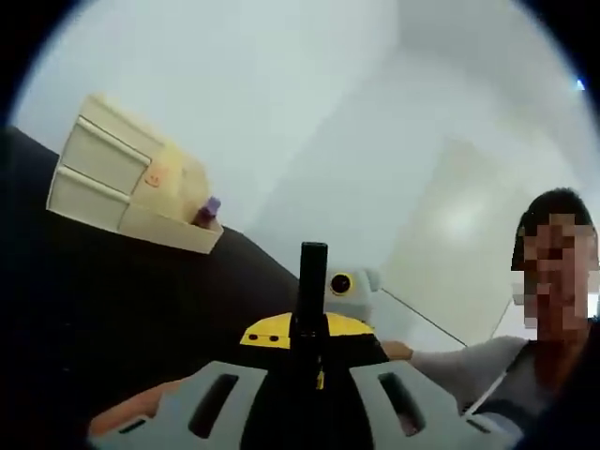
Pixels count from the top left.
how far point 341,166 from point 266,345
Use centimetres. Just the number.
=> 73.0
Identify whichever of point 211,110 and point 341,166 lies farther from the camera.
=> point 341,166
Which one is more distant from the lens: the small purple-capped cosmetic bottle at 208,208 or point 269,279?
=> point 269,279
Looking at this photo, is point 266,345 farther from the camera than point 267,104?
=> nope
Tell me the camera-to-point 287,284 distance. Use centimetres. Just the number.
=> 56.7
